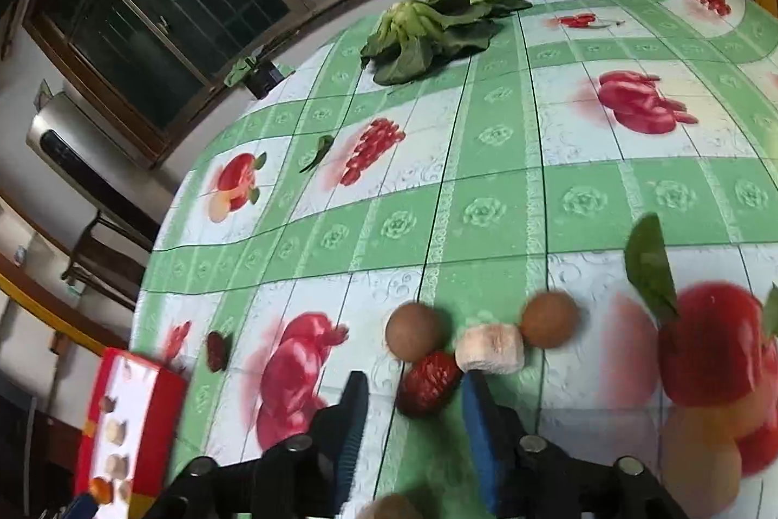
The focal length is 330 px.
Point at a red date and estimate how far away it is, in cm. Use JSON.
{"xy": [430, 380], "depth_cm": 12.1}
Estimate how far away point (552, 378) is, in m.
0.113
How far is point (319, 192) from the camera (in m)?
0.256
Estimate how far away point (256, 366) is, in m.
0.191
